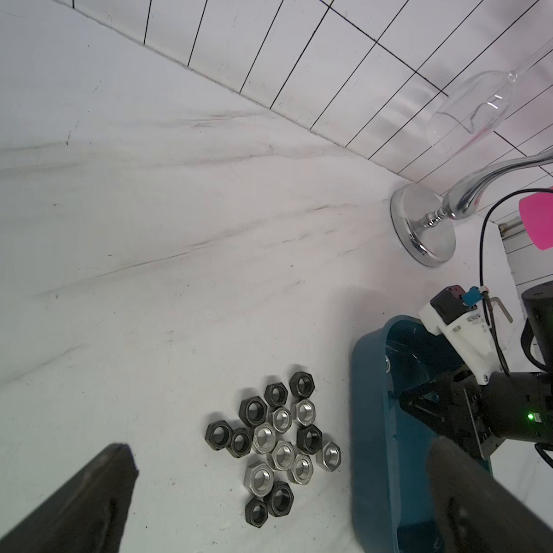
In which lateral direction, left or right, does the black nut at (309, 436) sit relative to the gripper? Right.
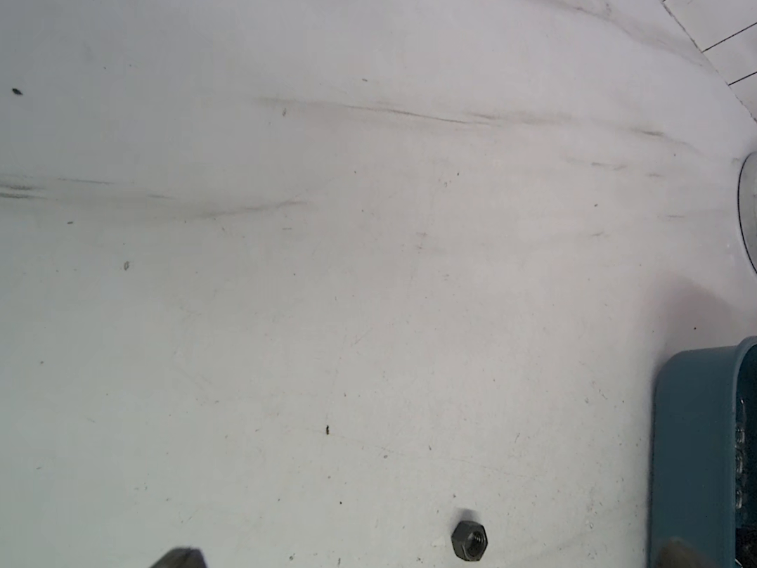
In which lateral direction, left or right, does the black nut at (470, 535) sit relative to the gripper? Right.
